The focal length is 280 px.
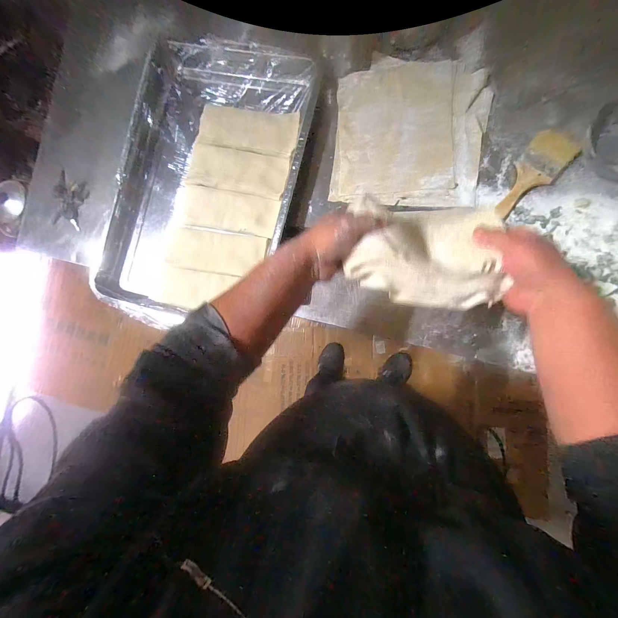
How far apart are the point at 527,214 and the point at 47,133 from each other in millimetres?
1093

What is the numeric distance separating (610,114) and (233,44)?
0.727m

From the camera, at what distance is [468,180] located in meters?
0.562

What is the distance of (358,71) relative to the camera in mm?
606

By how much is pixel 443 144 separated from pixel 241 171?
43.0 cm

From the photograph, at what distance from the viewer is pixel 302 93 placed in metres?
0.600

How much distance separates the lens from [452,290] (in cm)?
35.6

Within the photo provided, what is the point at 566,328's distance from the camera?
0.973ft

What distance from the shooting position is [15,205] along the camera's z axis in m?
0.865

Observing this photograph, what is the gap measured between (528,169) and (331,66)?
1.437 ft

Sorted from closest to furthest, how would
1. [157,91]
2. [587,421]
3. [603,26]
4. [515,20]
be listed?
[587,421], [603,26], [515,20], [157,91]

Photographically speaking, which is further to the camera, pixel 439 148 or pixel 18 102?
pixel 18 102

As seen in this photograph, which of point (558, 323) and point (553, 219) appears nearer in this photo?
point (558, 323)

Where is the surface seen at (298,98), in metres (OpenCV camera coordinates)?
(-0.022, -0.446, 0.605)

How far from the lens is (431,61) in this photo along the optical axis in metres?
0.594

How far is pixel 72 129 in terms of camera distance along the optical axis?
0.735 meters

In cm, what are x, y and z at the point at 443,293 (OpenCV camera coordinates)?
(17.0, -2.0, 36.1)

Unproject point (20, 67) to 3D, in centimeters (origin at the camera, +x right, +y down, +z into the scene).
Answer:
(-63.9, -53.5, 63.1)

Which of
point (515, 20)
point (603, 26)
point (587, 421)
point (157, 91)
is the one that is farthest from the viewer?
point (157, 91)

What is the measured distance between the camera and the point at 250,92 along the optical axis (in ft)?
2.087

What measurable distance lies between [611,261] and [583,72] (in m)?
0.350

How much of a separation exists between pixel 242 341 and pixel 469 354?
1.473 feet

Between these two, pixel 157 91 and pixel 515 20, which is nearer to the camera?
pixel 515 20
